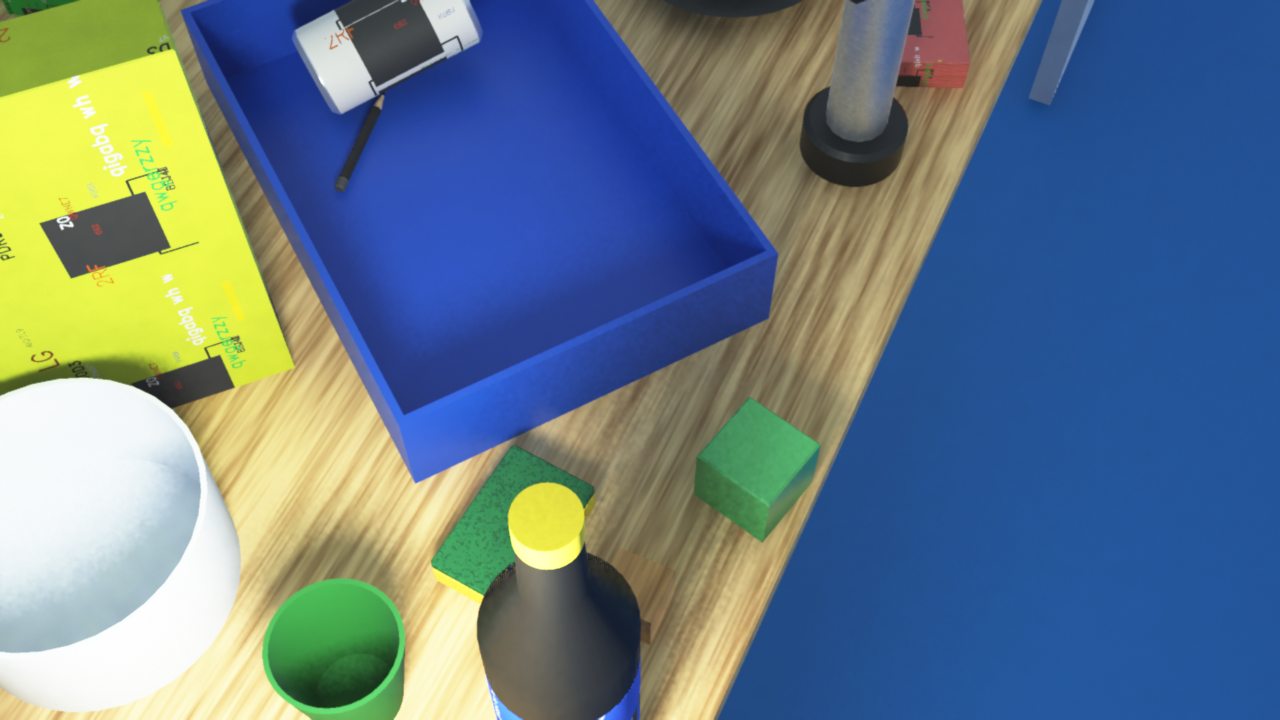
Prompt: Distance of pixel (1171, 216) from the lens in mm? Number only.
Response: 2058

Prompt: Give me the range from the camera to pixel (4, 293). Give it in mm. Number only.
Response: 799

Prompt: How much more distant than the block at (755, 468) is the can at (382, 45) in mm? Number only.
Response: 152

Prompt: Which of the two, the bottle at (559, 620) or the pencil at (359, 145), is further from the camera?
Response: pencil

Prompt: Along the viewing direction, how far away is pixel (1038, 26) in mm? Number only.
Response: 2247

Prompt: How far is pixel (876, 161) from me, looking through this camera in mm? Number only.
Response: 1018

